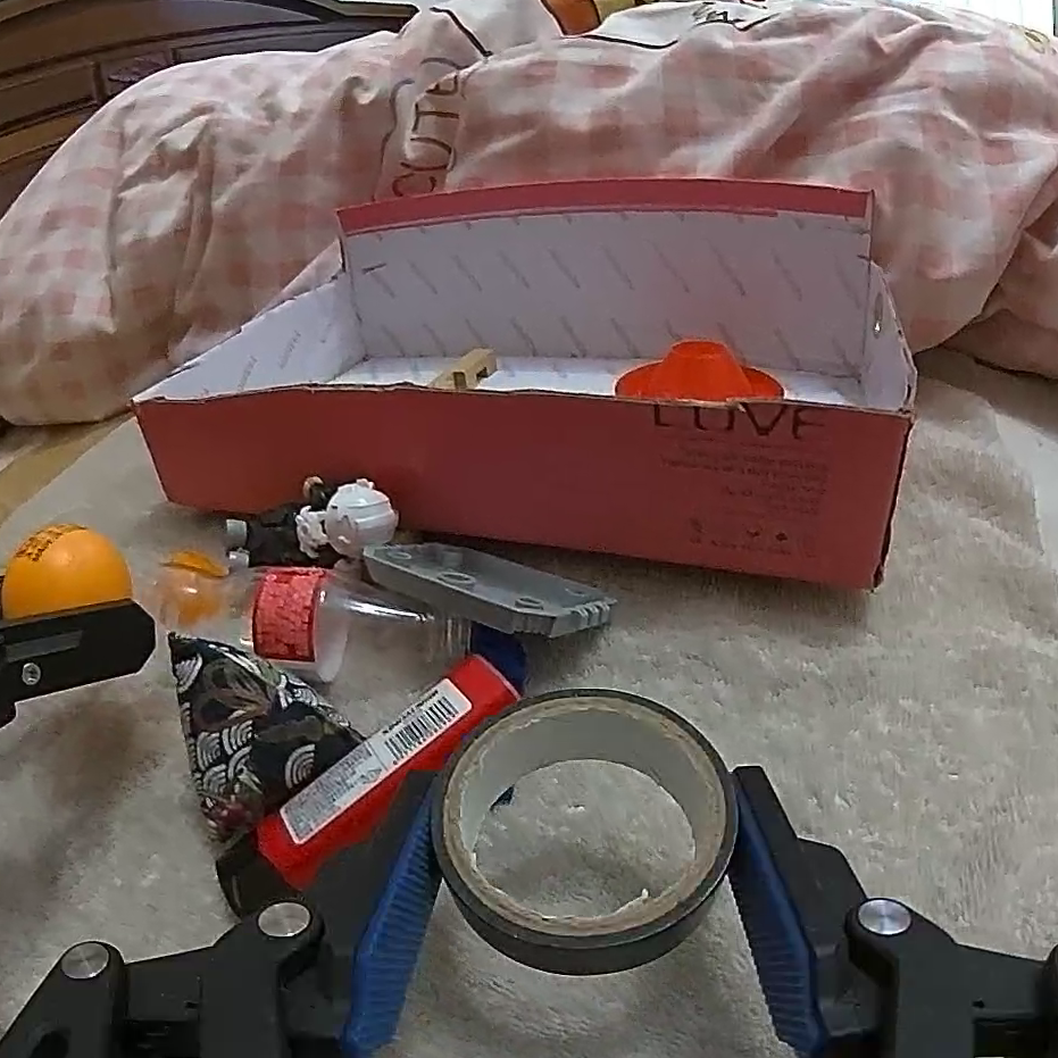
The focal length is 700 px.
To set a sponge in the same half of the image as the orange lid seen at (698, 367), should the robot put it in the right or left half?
right

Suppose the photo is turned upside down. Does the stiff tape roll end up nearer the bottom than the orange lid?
no

